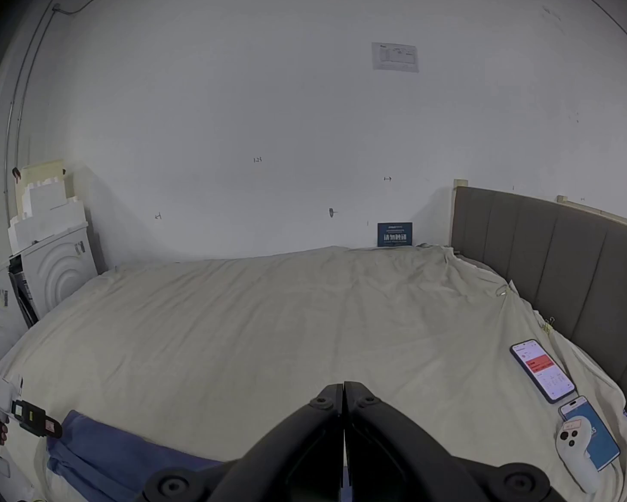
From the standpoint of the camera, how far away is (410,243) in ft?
3.80

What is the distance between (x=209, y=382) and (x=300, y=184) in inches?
36.40

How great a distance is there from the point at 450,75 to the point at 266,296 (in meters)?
1.30

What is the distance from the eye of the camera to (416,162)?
3.437 ft

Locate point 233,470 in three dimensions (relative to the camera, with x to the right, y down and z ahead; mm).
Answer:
(-24, 56, 45)

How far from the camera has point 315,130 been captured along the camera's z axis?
105.2cm

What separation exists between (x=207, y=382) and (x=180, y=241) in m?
1.06

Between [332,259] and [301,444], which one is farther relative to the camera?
[332,259]

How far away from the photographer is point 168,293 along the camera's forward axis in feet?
2.66

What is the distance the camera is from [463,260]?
2.604ft

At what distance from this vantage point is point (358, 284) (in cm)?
74.5

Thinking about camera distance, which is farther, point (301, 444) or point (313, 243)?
point (313, 243)

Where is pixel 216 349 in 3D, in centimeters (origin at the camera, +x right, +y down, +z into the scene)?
(-22.6, 21.4, 49.9)

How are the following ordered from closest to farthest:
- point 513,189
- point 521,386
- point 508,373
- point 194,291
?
point 521,386 → point 508,373 → point 194,291 → point 513,189

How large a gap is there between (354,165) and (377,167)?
0.11 meters

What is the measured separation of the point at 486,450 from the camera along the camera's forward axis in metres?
0.20

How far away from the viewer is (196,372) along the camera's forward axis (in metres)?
0.43

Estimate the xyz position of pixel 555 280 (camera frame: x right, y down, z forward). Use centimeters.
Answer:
(55.3, 4.9, 37.1)

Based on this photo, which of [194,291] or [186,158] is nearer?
[194,291]

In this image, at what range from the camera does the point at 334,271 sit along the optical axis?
86.9 cm

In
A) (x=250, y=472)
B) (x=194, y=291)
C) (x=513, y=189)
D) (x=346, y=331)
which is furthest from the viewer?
(x=513, y=189)

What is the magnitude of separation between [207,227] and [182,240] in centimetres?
18.7

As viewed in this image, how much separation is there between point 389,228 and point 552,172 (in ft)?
3.70
